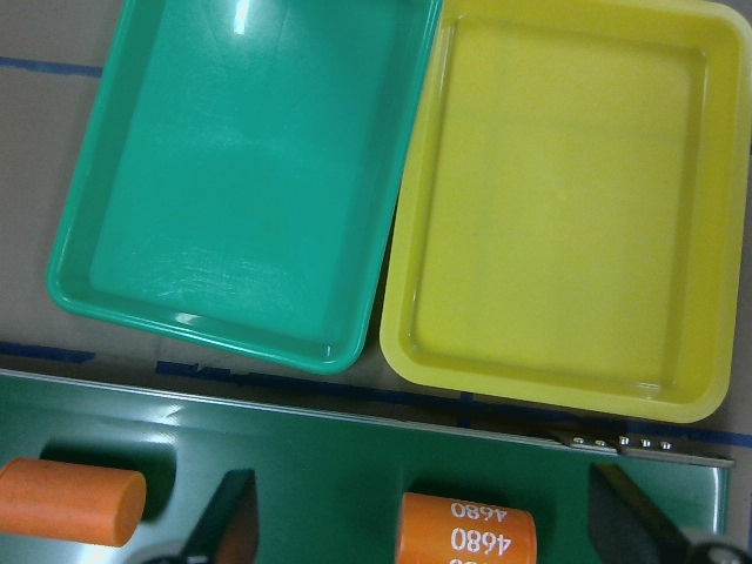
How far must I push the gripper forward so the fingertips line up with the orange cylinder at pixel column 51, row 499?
16.6 centimeters.
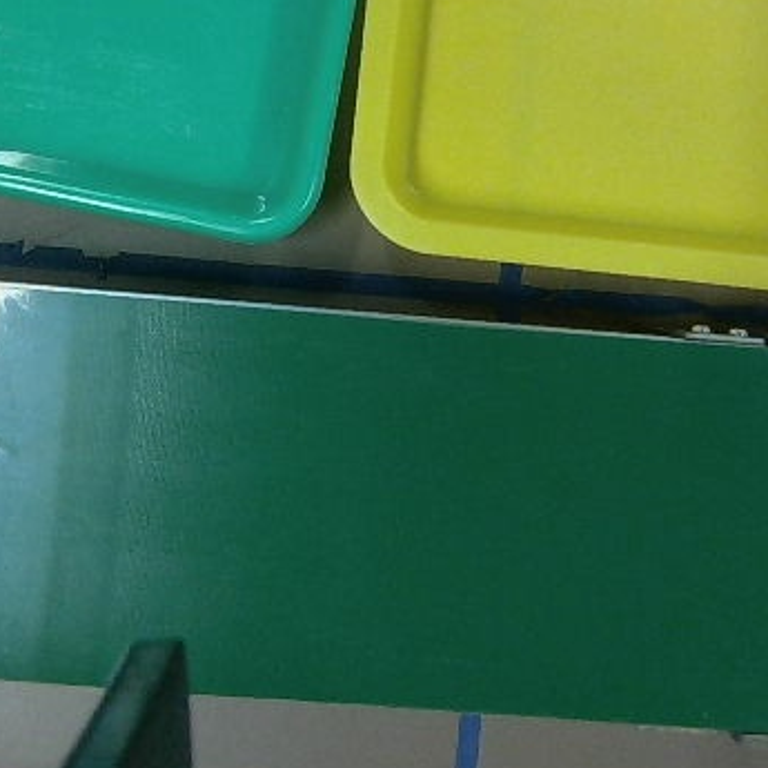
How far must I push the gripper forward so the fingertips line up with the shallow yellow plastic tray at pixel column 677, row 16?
31.7 centimeters.
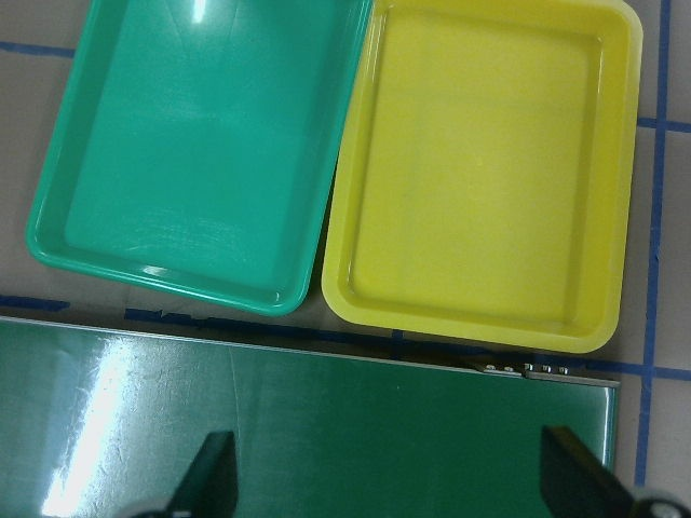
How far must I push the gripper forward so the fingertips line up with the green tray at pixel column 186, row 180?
31.3 centimeters.
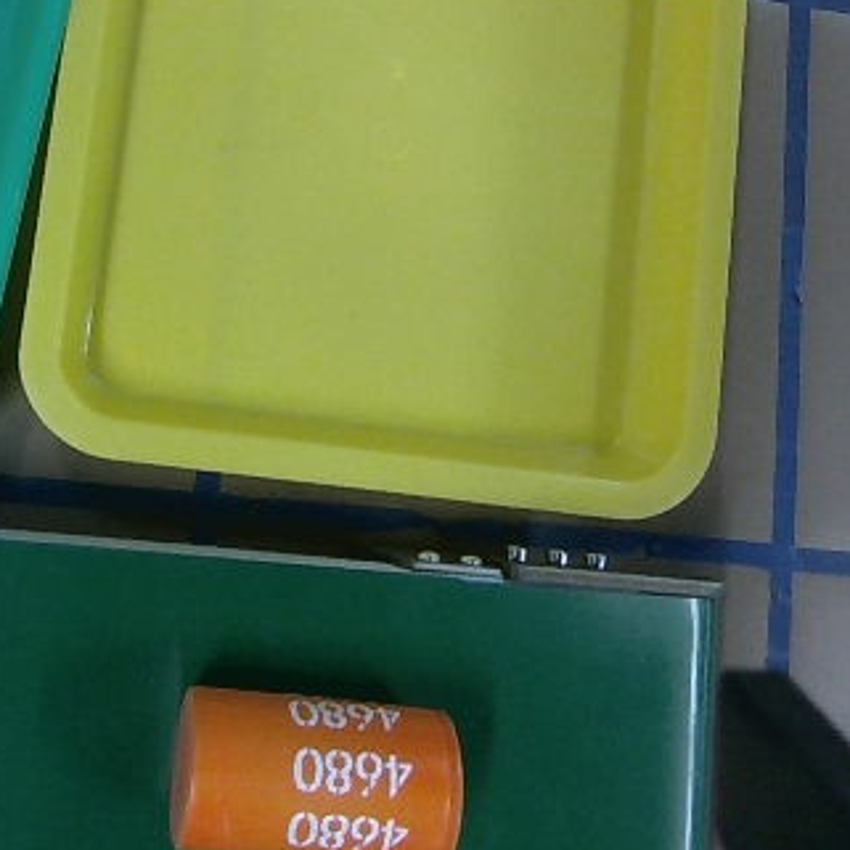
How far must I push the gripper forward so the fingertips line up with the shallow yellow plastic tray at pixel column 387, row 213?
32.8 centimeters.
